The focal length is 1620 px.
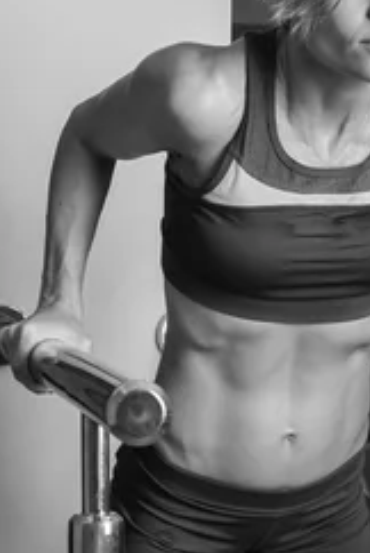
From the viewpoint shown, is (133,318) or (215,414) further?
(133,318)

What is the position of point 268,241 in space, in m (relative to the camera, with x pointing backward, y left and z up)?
(-1.68, -0.09, 0.04)

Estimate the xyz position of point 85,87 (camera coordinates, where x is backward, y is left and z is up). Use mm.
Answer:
(-2314, 138, 261)

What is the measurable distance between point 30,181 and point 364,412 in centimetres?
68

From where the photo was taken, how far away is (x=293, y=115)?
5.61ft

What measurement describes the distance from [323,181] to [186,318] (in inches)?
8.4

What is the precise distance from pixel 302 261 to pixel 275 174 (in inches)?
3.7

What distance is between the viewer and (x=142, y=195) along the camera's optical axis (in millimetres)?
2362

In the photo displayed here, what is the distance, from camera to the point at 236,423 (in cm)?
176

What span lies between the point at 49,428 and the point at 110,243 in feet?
0.91

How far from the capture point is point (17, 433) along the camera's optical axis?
90.6 inches

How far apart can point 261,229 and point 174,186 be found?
120 mm

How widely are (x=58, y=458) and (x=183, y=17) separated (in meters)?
0.65

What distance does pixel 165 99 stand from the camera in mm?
1671

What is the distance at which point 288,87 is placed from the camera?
5.60 feet

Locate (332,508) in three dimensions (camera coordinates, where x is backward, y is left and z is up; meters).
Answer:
(-1.87, -0.17, -0.27)

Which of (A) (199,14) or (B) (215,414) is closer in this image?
(B) (215,414)

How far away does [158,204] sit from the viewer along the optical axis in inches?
93.3

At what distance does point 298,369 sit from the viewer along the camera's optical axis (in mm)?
1752

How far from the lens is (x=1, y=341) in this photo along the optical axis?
1741 mm
